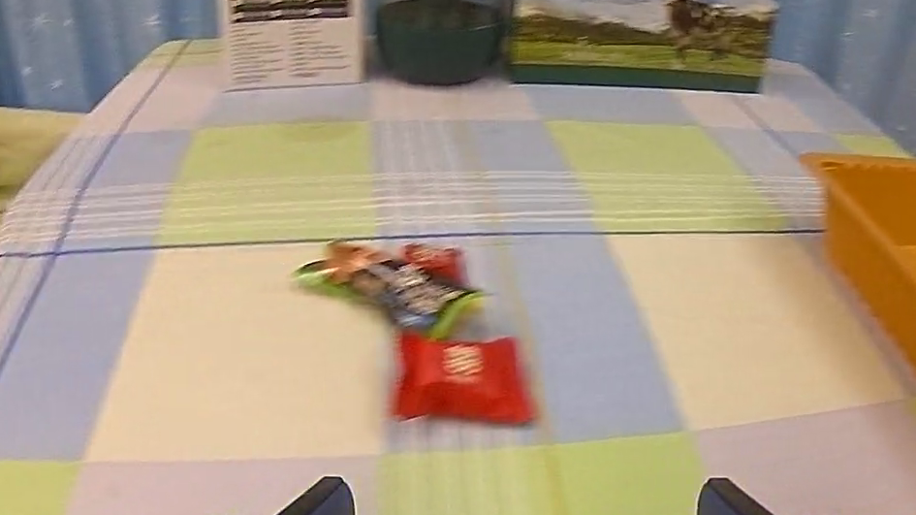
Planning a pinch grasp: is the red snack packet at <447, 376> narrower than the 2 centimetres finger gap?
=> No
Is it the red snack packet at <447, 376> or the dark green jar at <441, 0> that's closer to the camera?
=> red snack packet
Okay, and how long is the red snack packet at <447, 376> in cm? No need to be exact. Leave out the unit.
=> 6
